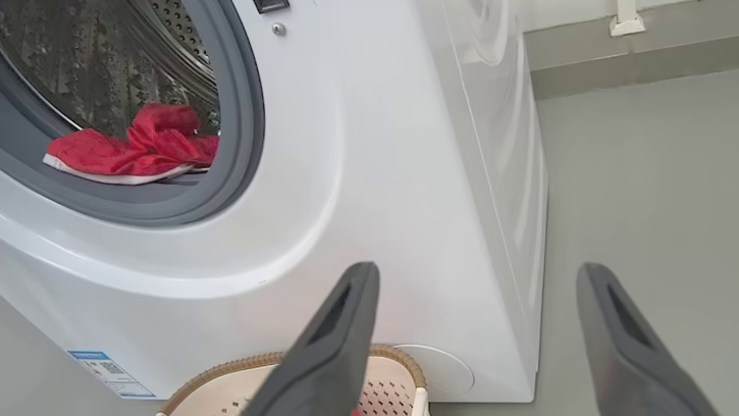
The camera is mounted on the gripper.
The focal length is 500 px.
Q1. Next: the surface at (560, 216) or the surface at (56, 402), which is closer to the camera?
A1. the surface at (560, 216)

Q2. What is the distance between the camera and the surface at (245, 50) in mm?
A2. 354 millimetres

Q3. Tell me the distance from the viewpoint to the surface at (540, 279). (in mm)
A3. 600 millimetres

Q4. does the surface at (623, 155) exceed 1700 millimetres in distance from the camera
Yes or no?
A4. no

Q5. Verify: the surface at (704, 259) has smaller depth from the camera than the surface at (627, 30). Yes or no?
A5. yes

